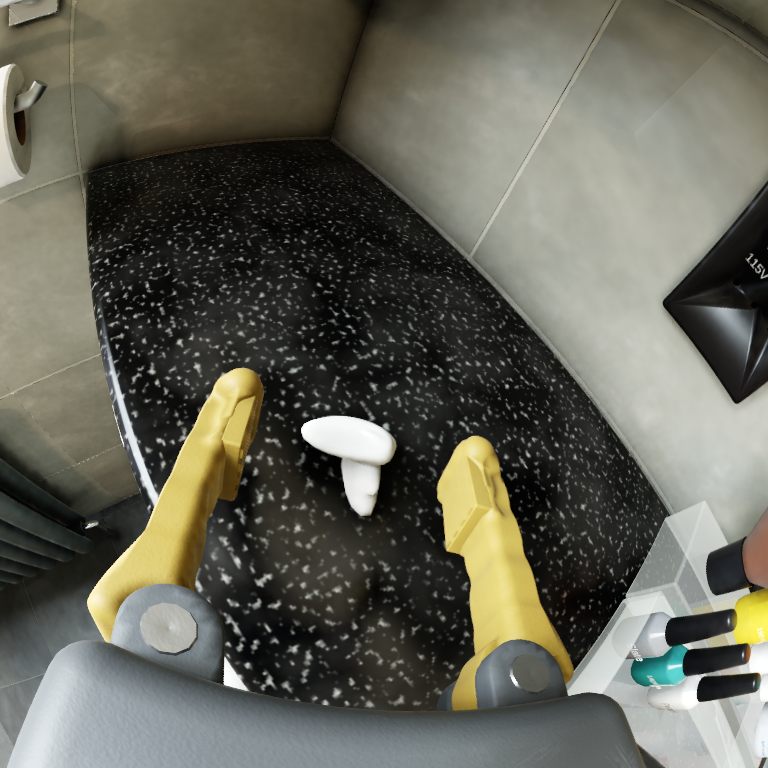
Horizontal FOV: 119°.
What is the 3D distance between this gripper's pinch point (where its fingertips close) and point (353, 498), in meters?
0.038

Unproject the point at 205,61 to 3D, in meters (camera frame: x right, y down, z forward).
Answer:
(-0.170, -0.307, 0.227)

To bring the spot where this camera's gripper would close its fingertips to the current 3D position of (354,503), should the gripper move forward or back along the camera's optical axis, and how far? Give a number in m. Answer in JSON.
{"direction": "forward", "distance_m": 0.023}

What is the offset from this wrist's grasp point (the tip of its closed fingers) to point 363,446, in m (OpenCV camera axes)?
(0.001, 0.006, 0.020)

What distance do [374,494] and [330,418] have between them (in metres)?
0.041

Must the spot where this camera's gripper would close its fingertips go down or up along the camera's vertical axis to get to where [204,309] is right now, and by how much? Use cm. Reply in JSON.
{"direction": "up", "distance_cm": 6.4}

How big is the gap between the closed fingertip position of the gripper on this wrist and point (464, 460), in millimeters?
40

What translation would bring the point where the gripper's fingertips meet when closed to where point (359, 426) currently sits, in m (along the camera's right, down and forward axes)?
(-0.001, -0.001, 0.035)

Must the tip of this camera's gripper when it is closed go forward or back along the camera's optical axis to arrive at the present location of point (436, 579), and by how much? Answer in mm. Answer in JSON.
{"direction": "forward", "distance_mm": 18}

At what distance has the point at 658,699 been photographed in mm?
119

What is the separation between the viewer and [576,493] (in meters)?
0.203

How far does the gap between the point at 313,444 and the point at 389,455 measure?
33mm

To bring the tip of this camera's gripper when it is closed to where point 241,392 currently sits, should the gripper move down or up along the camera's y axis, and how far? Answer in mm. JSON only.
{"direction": "up", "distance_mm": 18}

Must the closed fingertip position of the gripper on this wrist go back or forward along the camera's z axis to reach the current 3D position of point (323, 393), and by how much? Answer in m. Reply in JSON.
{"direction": "forward", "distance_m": 0.055}

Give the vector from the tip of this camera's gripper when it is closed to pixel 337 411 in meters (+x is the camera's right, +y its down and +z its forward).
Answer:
(-0.013, -0.007, 0.052)

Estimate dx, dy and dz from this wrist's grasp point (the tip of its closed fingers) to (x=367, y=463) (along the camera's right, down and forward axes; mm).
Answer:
(3, 13, 21)

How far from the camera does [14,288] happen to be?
0.855 ft

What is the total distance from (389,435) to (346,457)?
0.026m

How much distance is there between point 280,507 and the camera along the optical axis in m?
0.150

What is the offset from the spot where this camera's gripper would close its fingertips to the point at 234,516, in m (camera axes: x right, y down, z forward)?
(-0.053, 0.036, 0.008)
